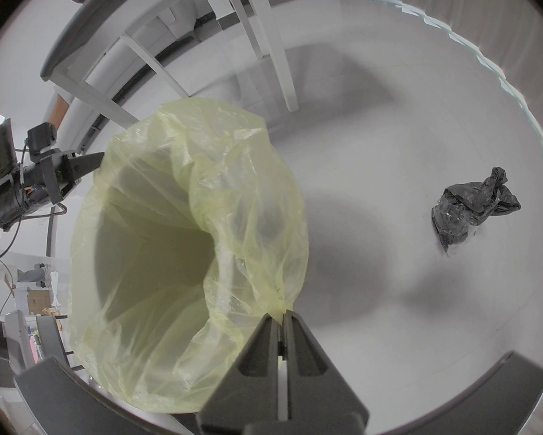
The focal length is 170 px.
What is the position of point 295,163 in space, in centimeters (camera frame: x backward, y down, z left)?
(-35.3, -11.8, -5.2)

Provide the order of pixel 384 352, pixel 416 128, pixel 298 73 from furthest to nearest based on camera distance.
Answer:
1. pixel 298 73
2. pixel 416 128
3. pixel 384 352

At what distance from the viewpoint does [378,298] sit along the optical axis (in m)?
0.246

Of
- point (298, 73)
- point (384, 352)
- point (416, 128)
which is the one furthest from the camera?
point (298, 73)

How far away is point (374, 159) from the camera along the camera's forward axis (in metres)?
0.301

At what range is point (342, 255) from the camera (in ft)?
0.932

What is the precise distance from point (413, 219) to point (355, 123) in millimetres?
246

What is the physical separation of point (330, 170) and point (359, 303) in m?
0.264

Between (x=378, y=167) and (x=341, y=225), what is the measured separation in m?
0.148

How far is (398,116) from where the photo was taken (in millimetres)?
299

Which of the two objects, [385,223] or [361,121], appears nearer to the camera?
[385,223]

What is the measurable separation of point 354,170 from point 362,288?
22.9 cm

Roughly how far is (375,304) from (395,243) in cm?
11.8

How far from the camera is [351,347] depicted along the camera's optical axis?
0.238m

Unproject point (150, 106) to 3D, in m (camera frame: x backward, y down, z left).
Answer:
(-0.699, -0.609, 0.662)

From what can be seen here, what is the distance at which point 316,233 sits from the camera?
1.010 feet

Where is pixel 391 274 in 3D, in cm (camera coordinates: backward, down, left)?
(-24.8, 10.1, -21.6)

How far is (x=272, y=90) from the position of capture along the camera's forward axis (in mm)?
428

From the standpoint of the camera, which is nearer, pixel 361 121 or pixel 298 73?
pixel 361 121

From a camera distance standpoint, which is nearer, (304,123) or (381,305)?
(381,305)

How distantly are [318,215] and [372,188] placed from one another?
0.396 ft

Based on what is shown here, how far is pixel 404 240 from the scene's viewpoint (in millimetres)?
252

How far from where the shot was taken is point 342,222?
29.6cm
